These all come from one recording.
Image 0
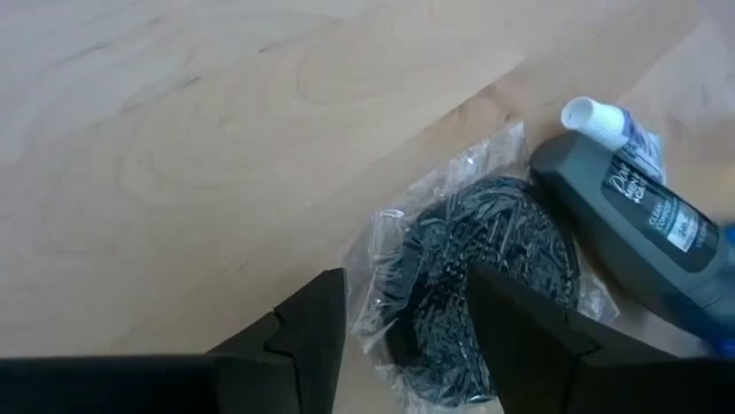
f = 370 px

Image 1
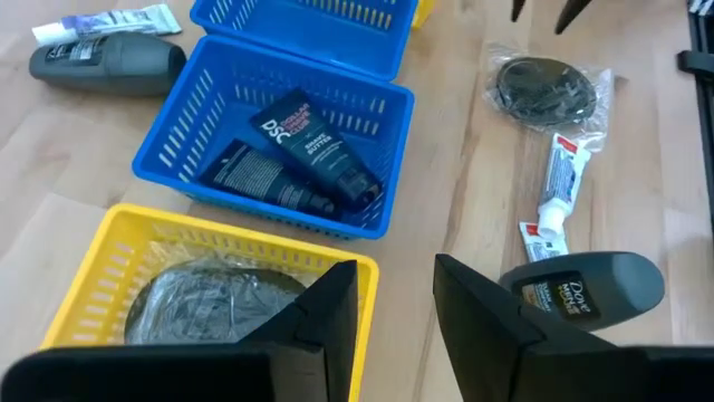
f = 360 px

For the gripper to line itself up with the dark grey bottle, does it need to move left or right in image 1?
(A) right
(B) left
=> B
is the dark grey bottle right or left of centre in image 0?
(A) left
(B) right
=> B
